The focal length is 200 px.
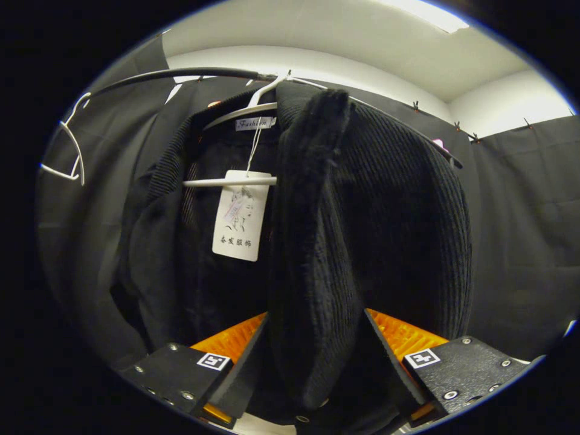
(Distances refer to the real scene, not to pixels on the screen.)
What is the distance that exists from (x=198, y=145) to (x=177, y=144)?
0.034 meters

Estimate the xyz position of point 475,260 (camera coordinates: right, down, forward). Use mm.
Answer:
(1001, 264, 663)

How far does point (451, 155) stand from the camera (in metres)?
0.284

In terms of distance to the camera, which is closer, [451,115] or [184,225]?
[184,225]

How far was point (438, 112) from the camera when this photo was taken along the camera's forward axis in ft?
4.410

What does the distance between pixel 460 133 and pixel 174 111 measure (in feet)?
5.753

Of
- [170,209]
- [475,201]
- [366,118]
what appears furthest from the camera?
[475,201]

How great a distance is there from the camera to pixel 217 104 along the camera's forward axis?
17.8 centimetres

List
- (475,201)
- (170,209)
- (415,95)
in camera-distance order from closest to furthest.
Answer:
1. (170,209)
2. (475,201)
3. (415,95)

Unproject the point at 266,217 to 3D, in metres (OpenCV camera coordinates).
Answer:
(-0.021, 0.000, 0.175)

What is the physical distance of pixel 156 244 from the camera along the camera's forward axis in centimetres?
15.2

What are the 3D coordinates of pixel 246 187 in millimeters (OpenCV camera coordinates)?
(-42, -32, 179)

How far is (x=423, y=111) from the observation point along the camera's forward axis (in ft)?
2.680

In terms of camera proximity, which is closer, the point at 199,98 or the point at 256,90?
the point at 256,90

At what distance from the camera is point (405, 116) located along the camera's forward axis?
0.802m

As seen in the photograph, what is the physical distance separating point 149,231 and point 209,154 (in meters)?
0.116

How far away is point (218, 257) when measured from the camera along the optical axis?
18.6cm

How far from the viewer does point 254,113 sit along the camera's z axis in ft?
0.612

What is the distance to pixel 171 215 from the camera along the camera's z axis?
16.5cm

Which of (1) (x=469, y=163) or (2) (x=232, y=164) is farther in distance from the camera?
(1) (x=469, y=163)

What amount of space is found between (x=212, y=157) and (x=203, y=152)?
19 mm

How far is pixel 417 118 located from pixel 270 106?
1.111 m

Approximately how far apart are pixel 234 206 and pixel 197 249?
0.068m
